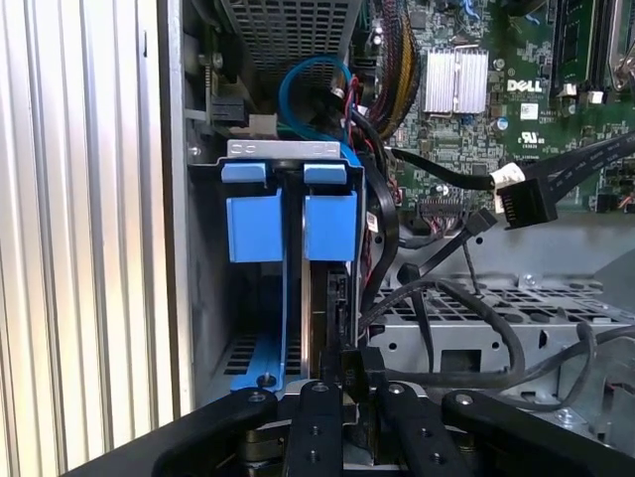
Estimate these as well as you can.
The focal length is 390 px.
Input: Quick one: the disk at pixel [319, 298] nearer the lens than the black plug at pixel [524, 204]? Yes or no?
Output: No.
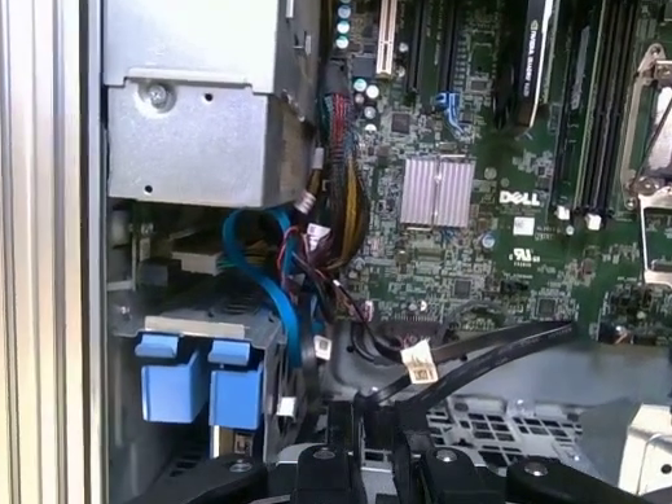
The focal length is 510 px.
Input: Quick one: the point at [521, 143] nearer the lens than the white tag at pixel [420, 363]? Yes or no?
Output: No.
